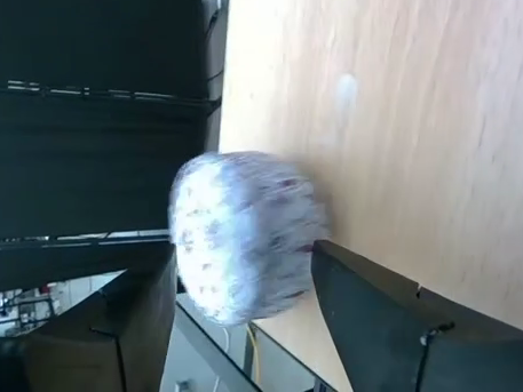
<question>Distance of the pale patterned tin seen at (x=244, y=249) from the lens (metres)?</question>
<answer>Roughly 0.11 m</answer>
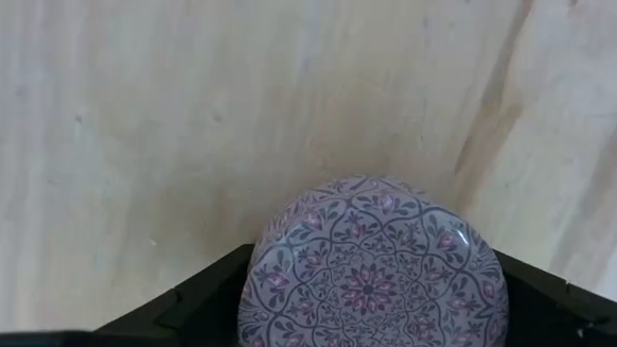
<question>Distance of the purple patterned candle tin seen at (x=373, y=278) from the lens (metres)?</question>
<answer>Roughly 0.07 m</answer>
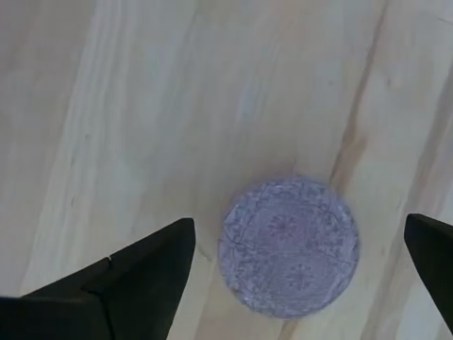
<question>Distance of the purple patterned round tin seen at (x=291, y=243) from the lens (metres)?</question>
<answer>Roughly 0.13 m</answer>
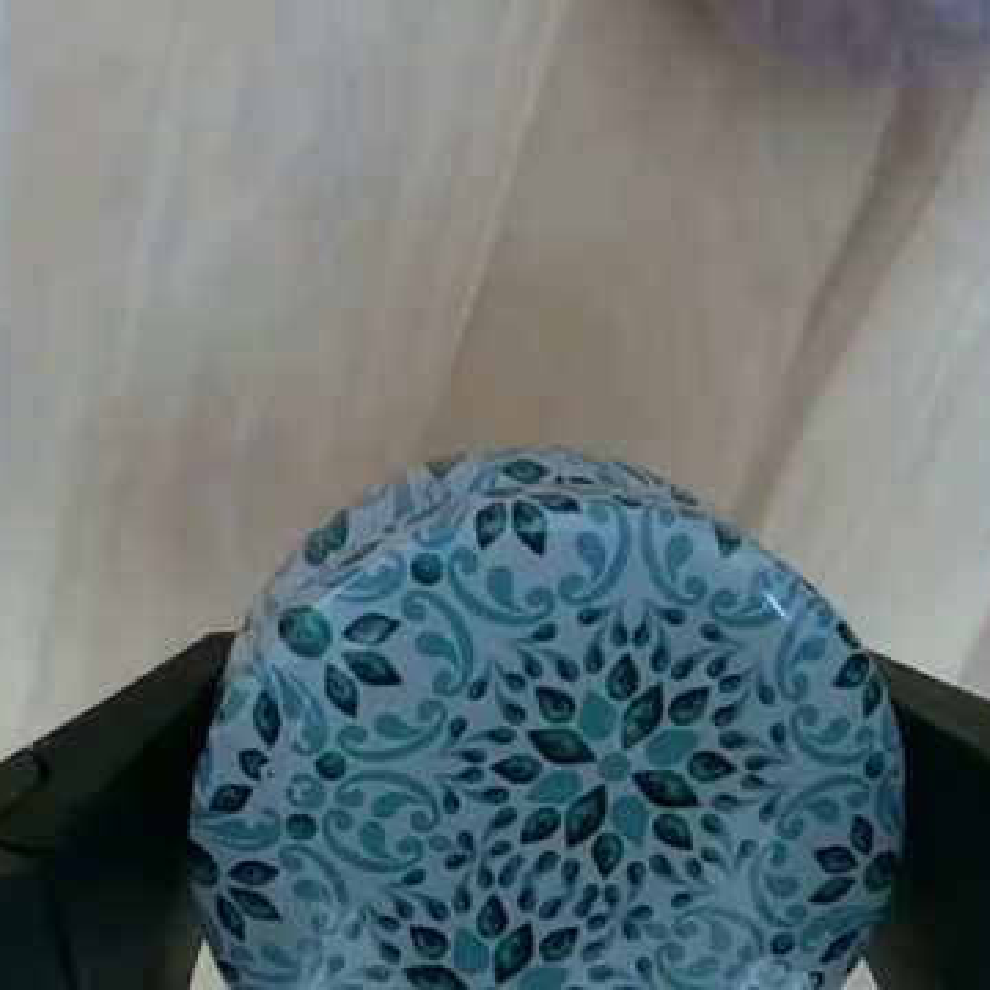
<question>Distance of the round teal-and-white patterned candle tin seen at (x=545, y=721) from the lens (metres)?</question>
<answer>Roughly 0.07 m</answer>
